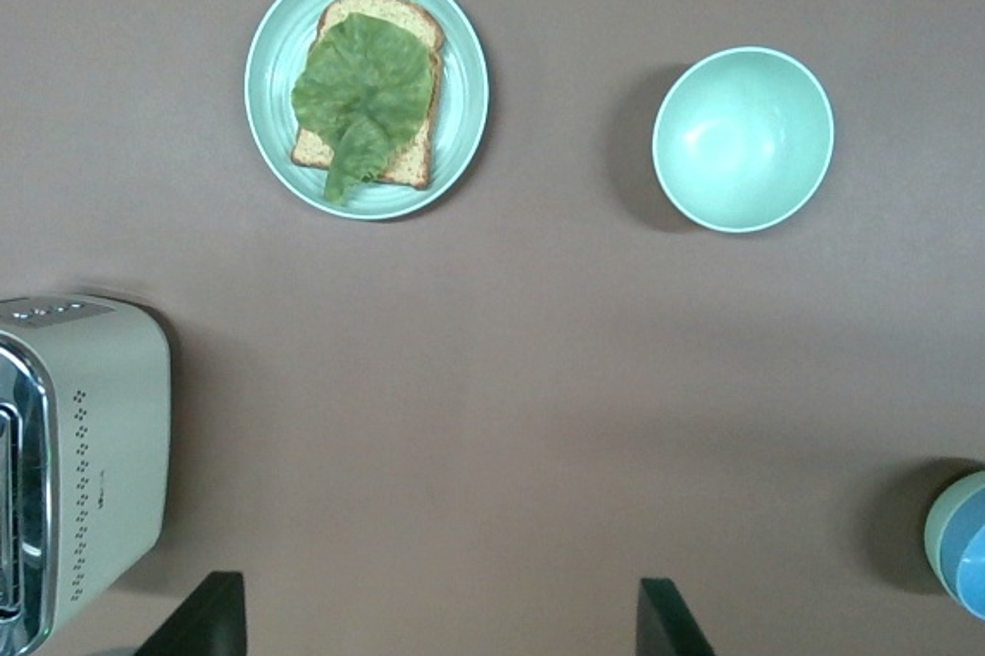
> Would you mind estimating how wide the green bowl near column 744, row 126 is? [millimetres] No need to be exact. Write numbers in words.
one hundred thirty-three millimetres
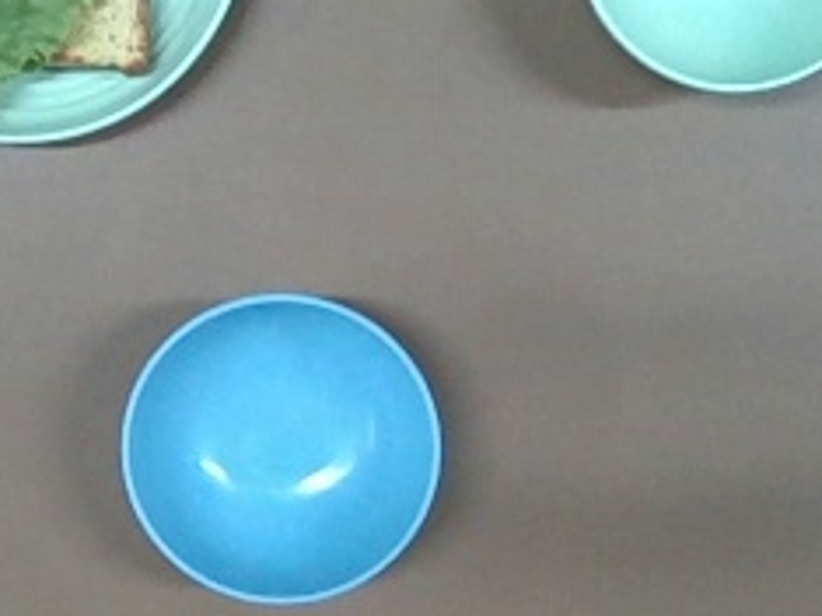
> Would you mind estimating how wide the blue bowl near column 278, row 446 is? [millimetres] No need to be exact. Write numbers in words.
one hundred thirty-seven millimetres
